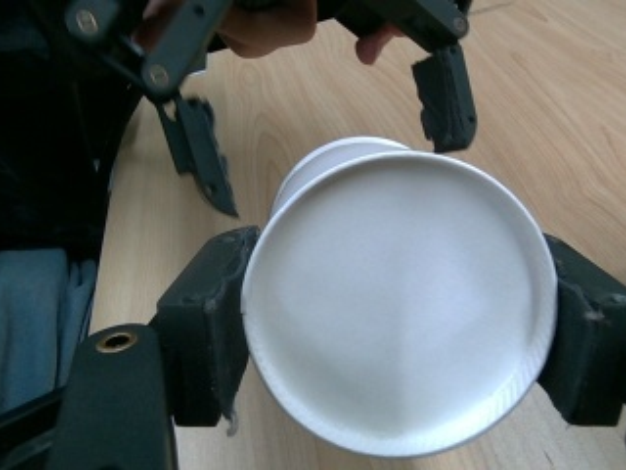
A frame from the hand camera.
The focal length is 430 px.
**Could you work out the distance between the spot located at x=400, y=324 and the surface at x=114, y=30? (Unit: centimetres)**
13.4 cm

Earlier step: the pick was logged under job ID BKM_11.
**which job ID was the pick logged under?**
BKM_11

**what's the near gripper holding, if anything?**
a round white object

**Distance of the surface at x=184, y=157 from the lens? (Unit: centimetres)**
15.0 cm

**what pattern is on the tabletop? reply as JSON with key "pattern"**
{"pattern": "wood grain"}

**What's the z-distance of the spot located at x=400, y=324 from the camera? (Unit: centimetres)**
7.8 cm

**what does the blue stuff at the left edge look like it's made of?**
fabric

